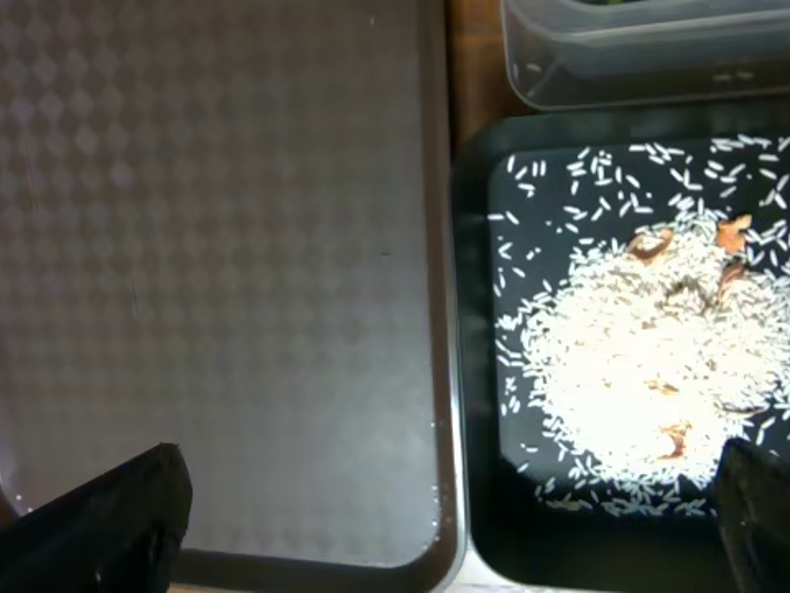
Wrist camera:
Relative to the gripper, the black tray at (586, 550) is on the right.
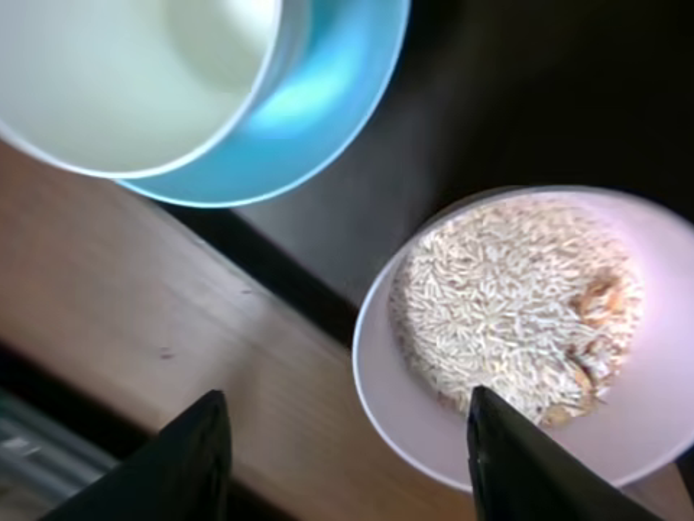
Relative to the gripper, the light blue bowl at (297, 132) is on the left.
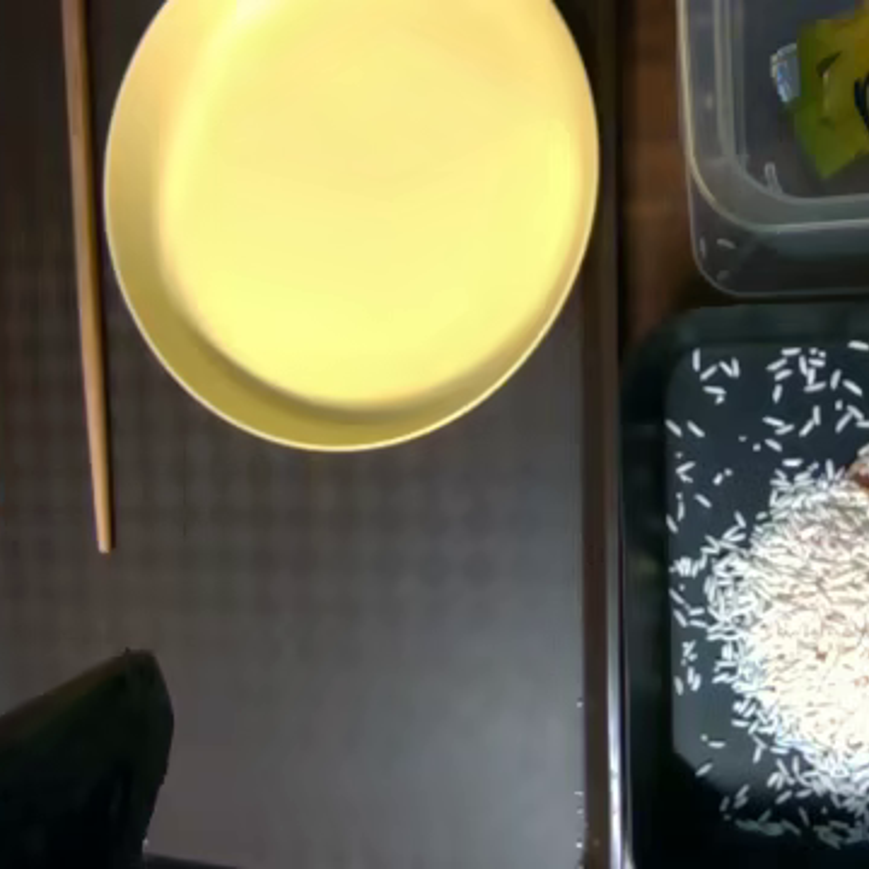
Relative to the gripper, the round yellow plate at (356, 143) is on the left.
